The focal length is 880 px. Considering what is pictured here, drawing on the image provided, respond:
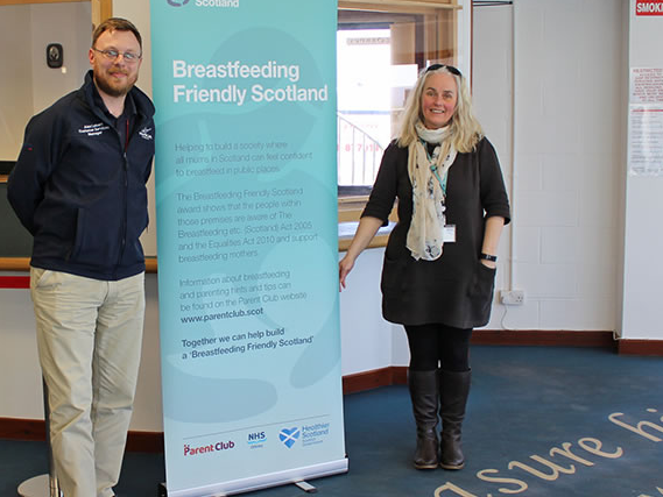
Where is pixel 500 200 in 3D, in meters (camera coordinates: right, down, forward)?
(0.68, -0.19, 3.73)

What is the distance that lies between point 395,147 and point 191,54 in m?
1.02

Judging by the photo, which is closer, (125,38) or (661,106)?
(125,38)

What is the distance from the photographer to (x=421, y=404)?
388 centimetres

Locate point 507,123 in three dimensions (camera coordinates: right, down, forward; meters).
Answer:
(1.19, -0.86, 6.29)

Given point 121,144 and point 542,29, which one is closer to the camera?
point 121,144

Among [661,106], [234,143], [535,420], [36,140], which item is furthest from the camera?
[661,106]

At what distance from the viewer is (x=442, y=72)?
3665 millimetres

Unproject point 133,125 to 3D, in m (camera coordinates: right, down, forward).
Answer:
(-0.70, -0.44, 3.06)

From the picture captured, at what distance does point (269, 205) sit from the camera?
347 cm

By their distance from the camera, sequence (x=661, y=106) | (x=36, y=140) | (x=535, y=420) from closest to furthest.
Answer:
1. (x=36, y=140)
2. (x=535, y=420)
3. (x=661, y=106)

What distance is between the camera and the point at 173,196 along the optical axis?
327 centimetres

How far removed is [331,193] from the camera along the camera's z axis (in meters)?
3.63

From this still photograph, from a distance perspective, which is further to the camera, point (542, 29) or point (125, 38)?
point (542, 29)

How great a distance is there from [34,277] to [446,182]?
170 centimetres

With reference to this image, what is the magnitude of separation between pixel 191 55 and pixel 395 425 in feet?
7.04

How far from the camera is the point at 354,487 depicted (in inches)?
142

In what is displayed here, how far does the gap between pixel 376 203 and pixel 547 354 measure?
2.70 meters

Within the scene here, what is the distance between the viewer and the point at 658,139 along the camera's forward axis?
6017 millimetres

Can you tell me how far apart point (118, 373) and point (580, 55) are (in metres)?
4.33

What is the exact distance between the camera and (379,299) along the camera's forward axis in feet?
16.6

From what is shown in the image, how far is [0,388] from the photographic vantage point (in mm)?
4081

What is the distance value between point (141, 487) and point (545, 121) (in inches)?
157
